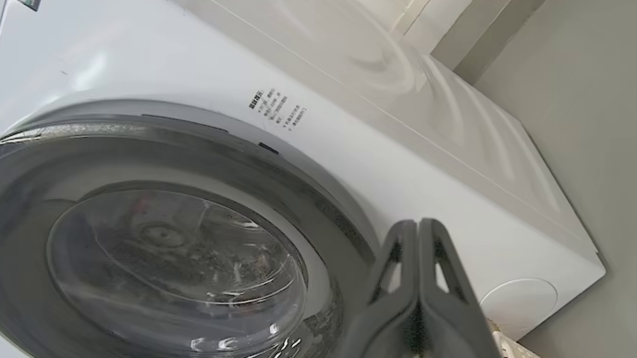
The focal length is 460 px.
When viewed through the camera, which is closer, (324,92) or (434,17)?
(324,92)

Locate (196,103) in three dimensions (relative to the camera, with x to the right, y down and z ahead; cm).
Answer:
(-11.2, -7.0, 45.5)

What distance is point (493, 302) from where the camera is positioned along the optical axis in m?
0.569

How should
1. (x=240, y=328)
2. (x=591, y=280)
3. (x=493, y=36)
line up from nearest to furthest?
1. (x=591, y=280)
2. (x=240, y=328)
3. (x=493, y=36)

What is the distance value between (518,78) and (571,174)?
1.374 feet

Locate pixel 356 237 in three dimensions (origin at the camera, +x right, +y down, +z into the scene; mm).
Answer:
(40, 62, 481)

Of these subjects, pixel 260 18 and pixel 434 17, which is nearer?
pixel 260 18

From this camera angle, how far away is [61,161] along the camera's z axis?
1.536ft

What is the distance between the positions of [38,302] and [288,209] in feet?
1.146

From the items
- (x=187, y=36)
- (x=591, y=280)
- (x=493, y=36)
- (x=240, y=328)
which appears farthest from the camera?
(x=493, y=36)

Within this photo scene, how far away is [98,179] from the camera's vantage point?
492mm

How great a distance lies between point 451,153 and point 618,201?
0.300 m

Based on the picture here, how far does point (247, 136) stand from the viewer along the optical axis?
0.467 m

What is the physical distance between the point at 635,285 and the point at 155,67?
59.7 centimetres

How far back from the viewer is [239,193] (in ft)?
1.566

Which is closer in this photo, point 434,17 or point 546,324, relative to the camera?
point 546,324

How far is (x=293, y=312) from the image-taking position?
0.631m

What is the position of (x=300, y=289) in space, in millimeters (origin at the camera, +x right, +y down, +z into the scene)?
(-24, 145, 604)

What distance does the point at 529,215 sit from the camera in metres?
0.524

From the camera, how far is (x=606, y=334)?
51.9cm

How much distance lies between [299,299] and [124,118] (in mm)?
311

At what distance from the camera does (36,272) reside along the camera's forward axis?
58.0cm

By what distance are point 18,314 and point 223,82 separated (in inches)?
15.82
